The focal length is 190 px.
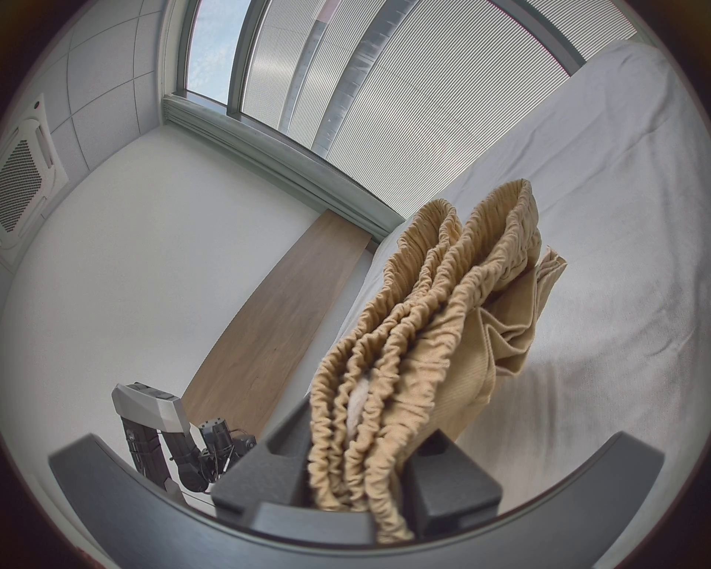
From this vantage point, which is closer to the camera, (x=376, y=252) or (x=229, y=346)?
(x=229, y=346)

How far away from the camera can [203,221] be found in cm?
98.5

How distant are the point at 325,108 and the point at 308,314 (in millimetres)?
1232

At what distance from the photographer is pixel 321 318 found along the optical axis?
3.356 ft

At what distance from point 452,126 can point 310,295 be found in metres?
1.18

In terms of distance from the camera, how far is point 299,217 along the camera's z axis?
1306mm

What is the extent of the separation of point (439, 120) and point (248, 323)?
1405mm

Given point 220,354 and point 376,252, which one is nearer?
point 220,354

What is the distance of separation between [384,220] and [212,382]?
134.4 centimetres

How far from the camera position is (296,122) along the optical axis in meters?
1.04

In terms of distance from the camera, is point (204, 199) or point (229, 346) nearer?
point (229, 346)

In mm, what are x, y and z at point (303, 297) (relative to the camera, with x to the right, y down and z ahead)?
(-280, 70, 1029)

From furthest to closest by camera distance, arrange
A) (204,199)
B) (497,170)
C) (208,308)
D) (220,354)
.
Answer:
(204,199) → (208,308) → (220,354) → (497,170)

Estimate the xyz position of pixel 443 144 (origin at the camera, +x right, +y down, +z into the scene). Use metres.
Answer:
(0.474, -0.745, 0.830)

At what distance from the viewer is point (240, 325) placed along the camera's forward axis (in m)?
0.84

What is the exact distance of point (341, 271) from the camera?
3.911 ft

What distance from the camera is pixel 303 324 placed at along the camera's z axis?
38.07 inches

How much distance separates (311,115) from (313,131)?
0.373 ft

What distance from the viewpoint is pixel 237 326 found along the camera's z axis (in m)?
0.83

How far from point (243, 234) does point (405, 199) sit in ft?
3.48

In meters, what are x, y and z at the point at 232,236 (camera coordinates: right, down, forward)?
(-0.753, -0.299, 1.043)

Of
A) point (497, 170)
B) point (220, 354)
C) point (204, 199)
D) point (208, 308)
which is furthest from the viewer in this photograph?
point (204, 199)

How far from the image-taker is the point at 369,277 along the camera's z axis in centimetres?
109.8
